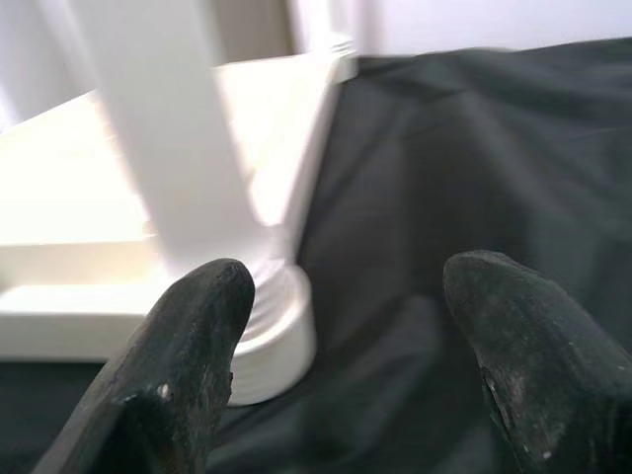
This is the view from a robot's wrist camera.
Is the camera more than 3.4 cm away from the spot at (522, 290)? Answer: Yes
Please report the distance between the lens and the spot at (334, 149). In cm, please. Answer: About 33.5 cm
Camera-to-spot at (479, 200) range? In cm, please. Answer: About 24.5 cm
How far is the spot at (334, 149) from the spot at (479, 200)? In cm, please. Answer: About 13.3 cm
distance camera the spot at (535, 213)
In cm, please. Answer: About 22.6 cm
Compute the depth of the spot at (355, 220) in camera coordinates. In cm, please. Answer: About 24.9 cm
